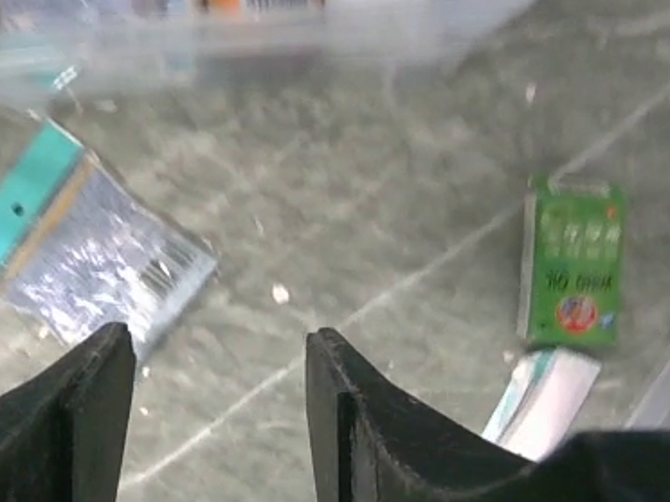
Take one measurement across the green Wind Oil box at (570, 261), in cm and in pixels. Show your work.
Real span ≈ 3.5 cm
Opposite edges: (523, 259), (620, 264)
Apparent span = sqrt((620 - 523)^2 + (264 - 259)^2) = 97 px
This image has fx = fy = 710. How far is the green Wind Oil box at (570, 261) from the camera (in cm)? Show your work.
Distance = focal length * real span / apparent span = 710 * 3.5 / 97 = 25.6 cm
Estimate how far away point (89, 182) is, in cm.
30.5
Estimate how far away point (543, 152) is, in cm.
28.7
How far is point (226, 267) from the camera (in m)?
0.305
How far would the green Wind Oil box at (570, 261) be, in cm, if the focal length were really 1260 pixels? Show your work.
Distance = focal length * real span / apparent span = 1260 * 3.5 / 97 = 45.5 cm
